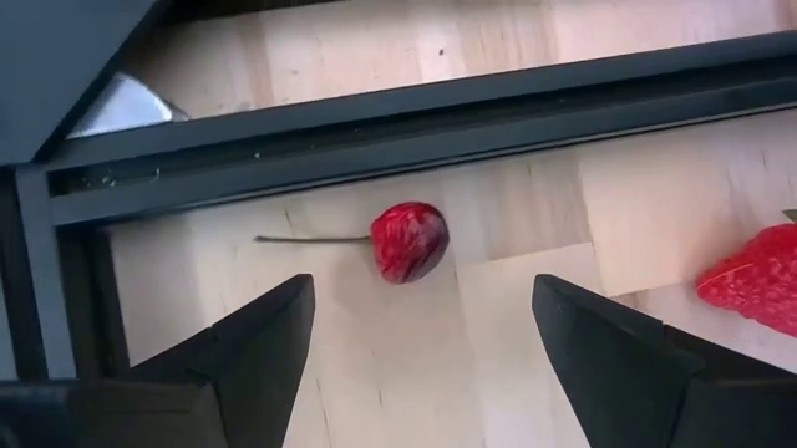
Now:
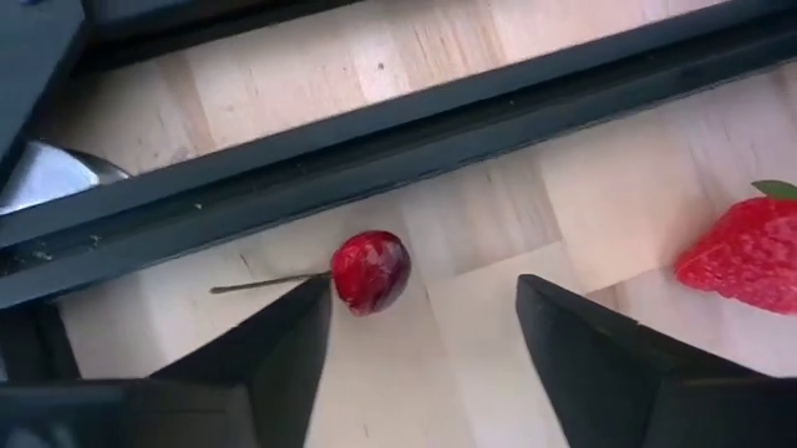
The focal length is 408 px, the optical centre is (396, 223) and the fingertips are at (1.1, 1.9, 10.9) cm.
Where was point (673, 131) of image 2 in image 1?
[710, 151]
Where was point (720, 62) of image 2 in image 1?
[762, 90]
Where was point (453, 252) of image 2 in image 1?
[488, 235]
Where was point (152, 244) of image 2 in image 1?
[211, 183]
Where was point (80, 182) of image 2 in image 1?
[155, 116]
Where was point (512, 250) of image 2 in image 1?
[543, 244]
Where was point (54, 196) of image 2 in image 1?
[130, 125]
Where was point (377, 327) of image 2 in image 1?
[407, 298]
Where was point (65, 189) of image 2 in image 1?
[141, 121]
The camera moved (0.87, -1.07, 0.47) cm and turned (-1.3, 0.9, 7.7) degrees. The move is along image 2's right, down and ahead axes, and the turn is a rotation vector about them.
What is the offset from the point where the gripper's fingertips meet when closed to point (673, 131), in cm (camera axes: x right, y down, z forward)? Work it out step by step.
Same point in image 1: (710, 151)
Lens distortion: small
Without the rotation = (710, 151) rotated by (1.3, -0.9, -7.7) degrees = (689, 102)
Shift in y = 102 - 131 = -29 px
Pixels from centre = 102 - 223 = -121 px
Depth = (focal length * move down - pixels from centre * move ahead) / shift = (408 * (-1.07) - (-121) * 0.47) / (-29) = (-436.56 - (-56.87)) / (-29) = -379.69 / (-29) = 13.1 cm
Right of the camera = (x - centre x) * depth / focal length = (673 - 396) * 13.1 / 408 = 8.9 cm
Down from the camera = (y - centre y) * depth / focal length = (131 - 223) * 13.1 / 408 = -3.0 cm
From the fingertips = (right, down, depth) - fingertips = (8.9, -3.0, 13.1) - (1.1, 1.9, 10.9) = (7.8, -4.9, 2.2) cm
Between the fingers? no
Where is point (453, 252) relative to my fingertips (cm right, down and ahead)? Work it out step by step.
Same point in image 1: (488, 235)
Lens distortion: small
Without the rotation = (488, 235) rotated by (1.3, -0.9, -7.7) degrees = (481, 214)
Shift in y = 214 - 252 = -38 px
Pixels from centre = 214 - 223 = -9 px
Depth = (focal length * move down - pixels from centre * move ahead) / shift = (408 * (-1.07) - (-9) * 0.47) / (-38) = (-436.56 - (-4.23)) / (-38) = -432.33 / (-38) = 11.4 cm
Right of the camera = (x - centre x) * depth / focal length = (453 - 396) * 11.4 / 408 = 1.6 cm
Down from the camera = (y - centre y) * depth / focal length = (252 - 223) * 11.4 / 408 = 0.8 cm
From the fingertips = (right, down, depth) - fingertips = (1.6, 0.8, 11.4) - (1.1, 1.9, 10.9) = (0.5, -1.1, 0.5) cm
Between the fingers? maybe
